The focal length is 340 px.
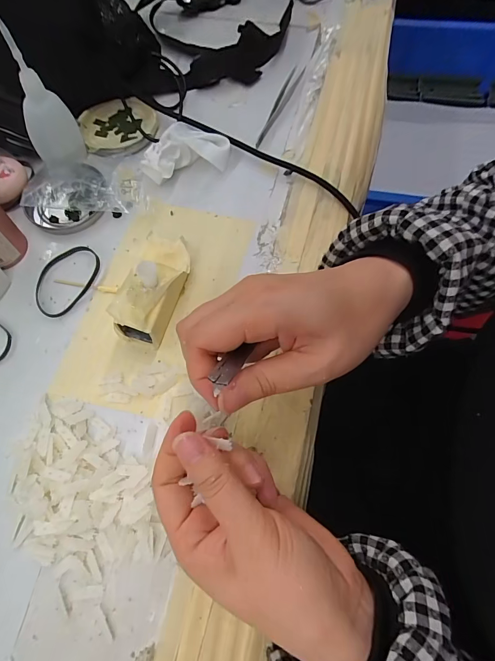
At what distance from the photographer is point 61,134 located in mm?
311

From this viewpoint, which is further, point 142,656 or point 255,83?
point 255,83

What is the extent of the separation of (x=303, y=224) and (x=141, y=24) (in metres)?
0.261

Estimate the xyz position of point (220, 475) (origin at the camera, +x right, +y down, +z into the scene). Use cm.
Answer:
(-1.5, 7.0, 15.9)

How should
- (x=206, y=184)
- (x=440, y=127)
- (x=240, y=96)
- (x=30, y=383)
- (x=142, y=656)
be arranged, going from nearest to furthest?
(x=142, y=656)
(x=30, y=383)
(x=206, y=184)
(x=240, y=96)
(x=440, y=127)

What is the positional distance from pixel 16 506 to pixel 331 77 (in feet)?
1.629

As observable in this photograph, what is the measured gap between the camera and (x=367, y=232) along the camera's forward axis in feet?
0.779

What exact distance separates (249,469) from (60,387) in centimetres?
16.4

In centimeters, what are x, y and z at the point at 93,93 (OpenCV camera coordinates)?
(-16.3, -24.3, 35.5)

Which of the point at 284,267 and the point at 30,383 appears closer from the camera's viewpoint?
the point at 30,383

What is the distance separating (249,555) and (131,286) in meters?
0.190

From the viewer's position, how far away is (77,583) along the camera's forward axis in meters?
0.196

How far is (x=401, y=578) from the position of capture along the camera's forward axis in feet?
0.587

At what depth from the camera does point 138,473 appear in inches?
8.66

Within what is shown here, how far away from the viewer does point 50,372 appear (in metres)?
0.254

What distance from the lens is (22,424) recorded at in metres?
0.234

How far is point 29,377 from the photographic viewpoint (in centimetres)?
25.1

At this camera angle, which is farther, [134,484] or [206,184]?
[206,184]

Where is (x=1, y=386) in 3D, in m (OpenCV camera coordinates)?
(-0.196, 0.045, 0.244)

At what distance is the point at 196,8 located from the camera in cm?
45.5

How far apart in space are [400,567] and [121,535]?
163 mm

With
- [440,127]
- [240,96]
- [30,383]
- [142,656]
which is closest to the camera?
[142,656]

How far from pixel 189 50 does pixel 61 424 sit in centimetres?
43.8
